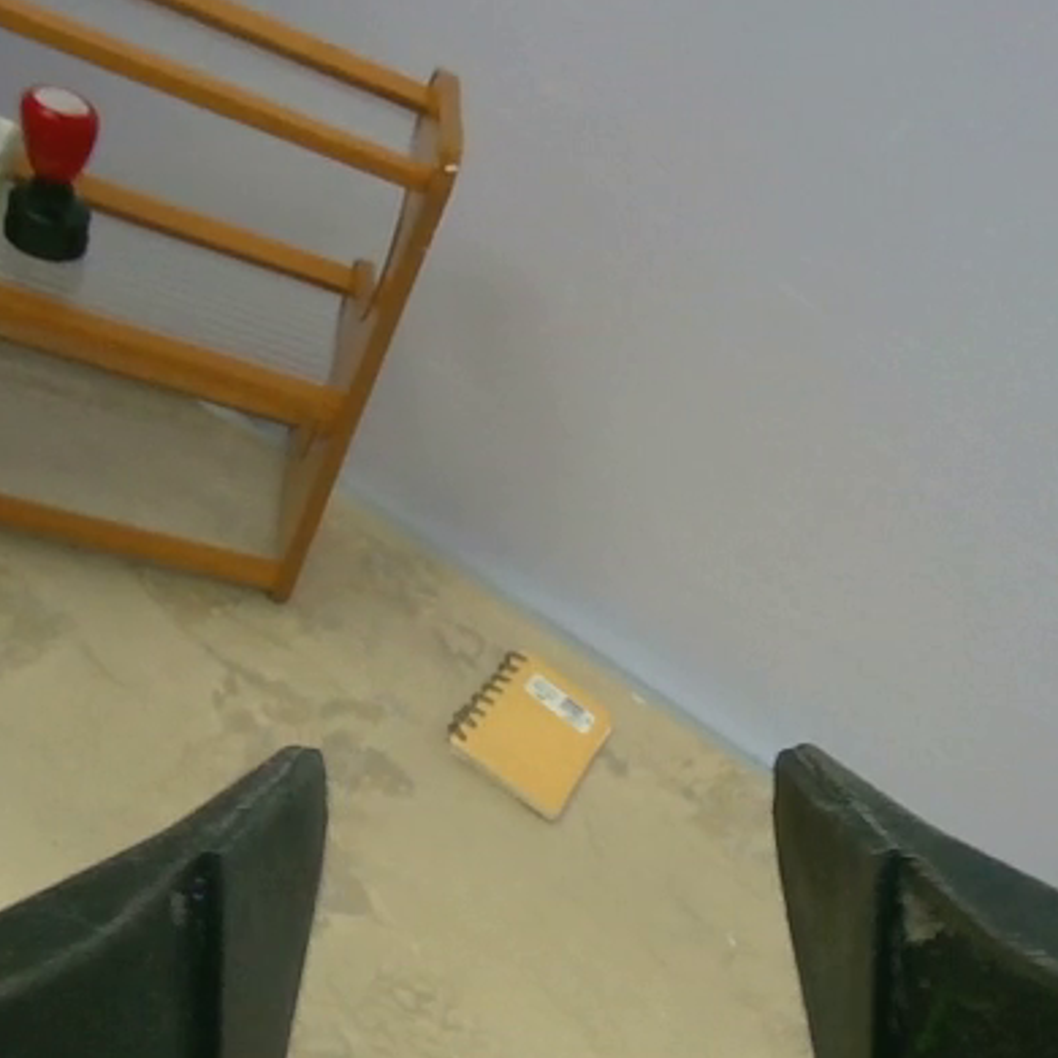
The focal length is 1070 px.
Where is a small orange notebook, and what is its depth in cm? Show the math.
Pixel: (530, 728)
Edge pixels: (480, 692), (584, 770)
Size in pixels = sqrt((584 - 480)^2 + (770 - 692)^2) = 130 px
Physical size ≈ 8.3 cm
Depth = focal length * physical size / size in pixels = 1070 * 8.3 / 130 = 68.3 cm
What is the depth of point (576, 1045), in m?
0.57
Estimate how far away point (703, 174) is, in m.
0.60
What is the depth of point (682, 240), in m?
0.62
